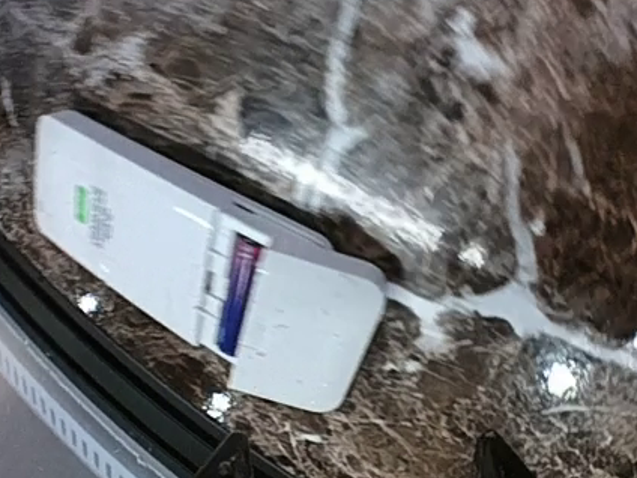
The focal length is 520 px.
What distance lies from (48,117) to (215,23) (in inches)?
3.31

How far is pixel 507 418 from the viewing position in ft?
0.463

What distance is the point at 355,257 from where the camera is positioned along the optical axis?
15.1 cm

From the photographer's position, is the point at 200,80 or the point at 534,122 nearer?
the point at 534,122

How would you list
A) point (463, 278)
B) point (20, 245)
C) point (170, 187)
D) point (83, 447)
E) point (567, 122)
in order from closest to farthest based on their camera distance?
point (567, 122) → point (463, 278) → point (170, 187) → point (20, 245) → point (83, 447)

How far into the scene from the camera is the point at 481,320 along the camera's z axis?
137mm

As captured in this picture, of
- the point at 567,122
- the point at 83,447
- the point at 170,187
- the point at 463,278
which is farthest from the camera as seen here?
the point at 83,447

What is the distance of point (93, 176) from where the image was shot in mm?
175

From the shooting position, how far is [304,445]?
186 millimetres

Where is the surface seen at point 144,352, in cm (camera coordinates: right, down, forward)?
(-7.8, 5.1, 21.9)

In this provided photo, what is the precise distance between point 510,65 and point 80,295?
0.705 feet

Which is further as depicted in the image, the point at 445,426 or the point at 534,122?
the point at 445,426

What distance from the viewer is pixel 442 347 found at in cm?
14.5

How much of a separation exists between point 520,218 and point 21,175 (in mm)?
237

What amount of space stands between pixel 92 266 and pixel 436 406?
5.41 inches

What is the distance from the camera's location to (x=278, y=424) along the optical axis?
0.621 ft

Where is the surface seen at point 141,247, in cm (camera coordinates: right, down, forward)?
(-6.1, 0.3, 17.1)

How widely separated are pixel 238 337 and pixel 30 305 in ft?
0.585

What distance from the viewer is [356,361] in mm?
150

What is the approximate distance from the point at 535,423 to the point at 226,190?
0.120 meters

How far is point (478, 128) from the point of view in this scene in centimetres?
12.2

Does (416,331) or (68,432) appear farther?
(68,432)

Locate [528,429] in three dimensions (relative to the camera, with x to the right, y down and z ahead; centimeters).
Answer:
(6.1, 5.8, 13.9)
